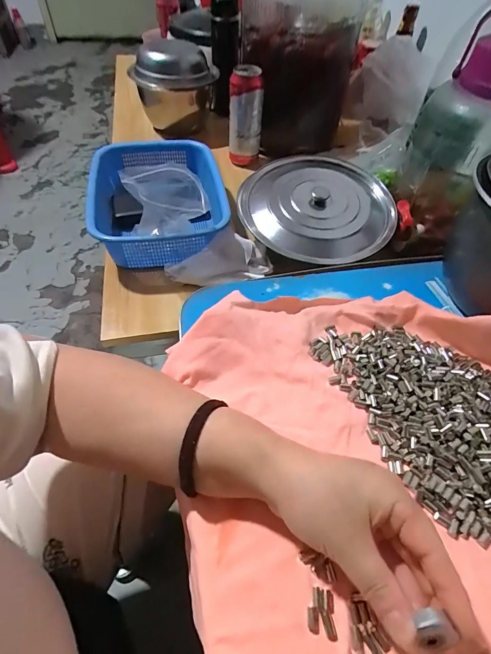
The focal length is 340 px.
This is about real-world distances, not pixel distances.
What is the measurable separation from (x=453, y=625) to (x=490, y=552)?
9.4 cm

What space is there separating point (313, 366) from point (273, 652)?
0.683 ft

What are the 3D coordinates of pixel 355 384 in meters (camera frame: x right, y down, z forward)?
(0.103, 0.054, 0.320)

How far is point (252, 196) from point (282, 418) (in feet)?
1.156

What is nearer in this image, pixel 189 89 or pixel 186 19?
pixel 189 89

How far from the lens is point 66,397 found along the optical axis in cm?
24.8

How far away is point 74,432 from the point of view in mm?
247

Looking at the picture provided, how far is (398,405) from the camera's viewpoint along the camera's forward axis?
0.305m

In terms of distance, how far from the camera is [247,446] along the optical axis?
0.225 metres

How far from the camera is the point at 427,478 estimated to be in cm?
26.9

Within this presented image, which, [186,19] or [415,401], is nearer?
[415,401]

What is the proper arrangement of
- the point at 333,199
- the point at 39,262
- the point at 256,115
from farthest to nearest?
1. the point at 39,262
2. the point at 256,115
3. the point at 333,199

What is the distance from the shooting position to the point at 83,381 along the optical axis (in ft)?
0.834

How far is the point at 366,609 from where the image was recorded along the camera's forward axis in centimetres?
22.0

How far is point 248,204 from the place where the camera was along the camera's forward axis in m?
0.509

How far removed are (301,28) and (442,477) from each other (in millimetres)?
837

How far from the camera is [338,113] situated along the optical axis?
0.767 m

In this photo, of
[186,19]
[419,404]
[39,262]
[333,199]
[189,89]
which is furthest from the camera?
[39,262]

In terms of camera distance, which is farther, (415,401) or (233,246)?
(233,246)

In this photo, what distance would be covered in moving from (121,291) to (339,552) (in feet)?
1.403

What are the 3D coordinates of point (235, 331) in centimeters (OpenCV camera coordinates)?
(-1.0, 0.5, 34.2)

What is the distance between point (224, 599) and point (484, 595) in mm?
175

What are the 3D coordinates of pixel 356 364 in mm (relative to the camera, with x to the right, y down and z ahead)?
(108, 36, 332)
